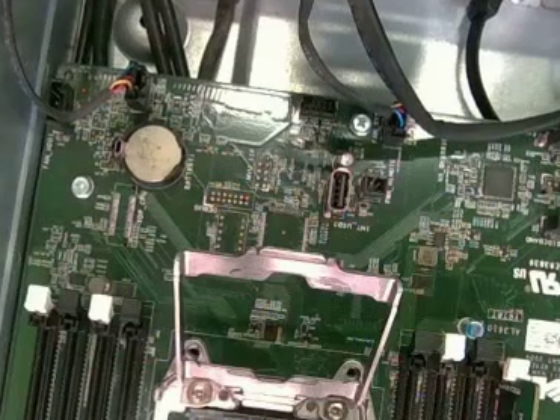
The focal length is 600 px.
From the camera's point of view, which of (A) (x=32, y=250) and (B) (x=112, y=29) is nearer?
(A) (x=32, y=250)

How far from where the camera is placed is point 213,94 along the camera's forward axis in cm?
21.8

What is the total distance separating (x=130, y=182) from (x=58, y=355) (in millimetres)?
65

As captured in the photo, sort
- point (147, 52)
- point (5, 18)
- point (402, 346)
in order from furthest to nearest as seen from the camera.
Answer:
1. point (147, 52)
2. point (402, 346)
3. point (5, 18)

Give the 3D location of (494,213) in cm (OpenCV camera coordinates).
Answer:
(7.7, 0.2, 21.5)

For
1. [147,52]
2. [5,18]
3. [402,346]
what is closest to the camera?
[5,18]

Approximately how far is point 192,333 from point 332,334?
49 millimetres

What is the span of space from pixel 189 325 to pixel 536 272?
0.407 feet

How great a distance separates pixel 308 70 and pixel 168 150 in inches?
2.55

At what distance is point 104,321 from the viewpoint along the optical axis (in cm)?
19.0

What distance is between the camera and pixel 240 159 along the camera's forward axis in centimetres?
21.5

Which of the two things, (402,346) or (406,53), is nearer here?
(402,346)

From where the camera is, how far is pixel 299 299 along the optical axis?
0.208m

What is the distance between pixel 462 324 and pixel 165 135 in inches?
4.83

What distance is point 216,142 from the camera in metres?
0.216

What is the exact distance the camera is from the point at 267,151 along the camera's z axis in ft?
0.707

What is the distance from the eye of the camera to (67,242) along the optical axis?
0.209 meters

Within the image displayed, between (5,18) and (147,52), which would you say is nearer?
(5,18)

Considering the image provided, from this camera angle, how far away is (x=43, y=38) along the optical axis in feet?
0.683

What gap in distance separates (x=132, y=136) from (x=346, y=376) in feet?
0.364

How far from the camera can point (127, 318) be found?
18.8cm

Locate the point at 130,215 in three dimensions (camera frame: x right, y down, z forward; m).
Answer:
(-0.052, 0.002, 0.211)

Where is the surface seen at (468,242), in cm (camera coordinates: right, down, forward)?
(6.7, 1.2, 21.3)
